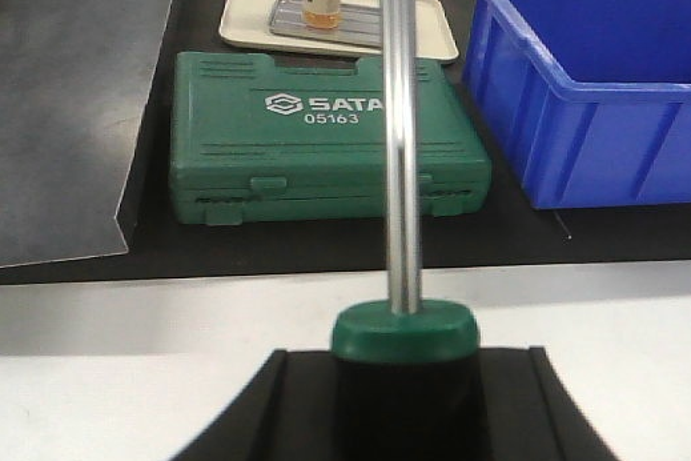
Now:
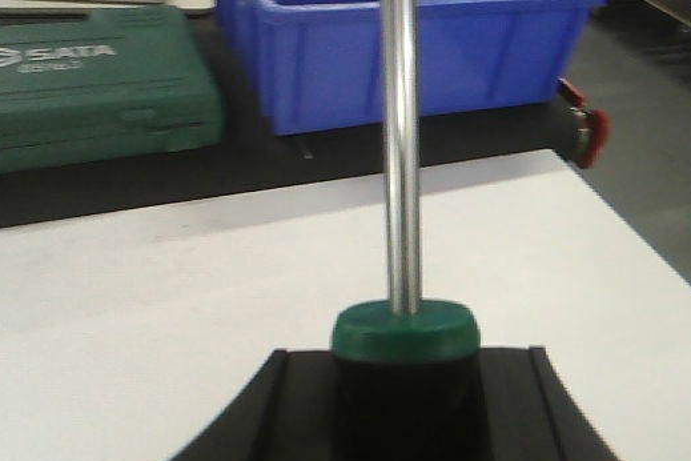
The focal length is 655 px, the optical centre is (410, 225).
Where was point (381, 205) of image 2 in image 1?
[646, 301]
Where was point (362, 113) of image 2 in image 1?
[628, 195]
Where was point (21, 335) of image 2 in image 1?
hidden
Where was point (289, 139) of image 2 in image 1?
[548, 214]
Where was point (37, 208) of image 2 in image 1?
[306, 261]
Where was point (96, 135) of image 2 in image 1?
[372, 194]
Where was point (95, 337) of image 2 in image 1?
hidden
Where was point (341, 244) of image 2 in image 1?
[607, 342]
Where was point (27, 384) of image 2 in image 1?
hidden
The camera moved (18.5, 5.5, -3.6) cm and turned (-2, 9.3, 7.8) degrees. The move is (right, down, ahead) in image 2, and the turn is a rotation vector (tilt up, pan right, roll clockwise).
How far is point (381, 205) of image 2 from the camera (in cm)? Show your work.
Same point in image 1: (646, 301)
Lens distortion: small
Without the rotation = (646, 301) rotated by (2, -9.3, -7.8) degrees = (538, 251)
Shift in x = 538 - 381 = 157 px
Pixels from centre = 538 - 410 = 128 px
Depth = (focal length * move right - pixels from centre * move ahead) / shift = (655 * 18.5 - 128 * (-3.6)) / 157 = (12117.5 - (-460.8)) / 157 = 12578.3 / 157 = 80.1 cm
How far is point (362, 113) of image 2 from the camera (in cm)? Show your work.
Same point in image 1: (628, 195)
Lens distortion: small
Without the rotation = (628, 195) rotated by (2, -9.3, -7.8) degrees = (508, 152)
Shift in x = 508 - 362 = 146 px
Pixels from centre = 508 - 410 = 98 px
Depth = (focal length * move right - pixels from centre * move ahead) / shift = (655 * 18.5 - 98 * (-3.6)) / 146 = (12117.5 - (-352.8)) / 146 = 12470.3 / 146 = 85.4 cm
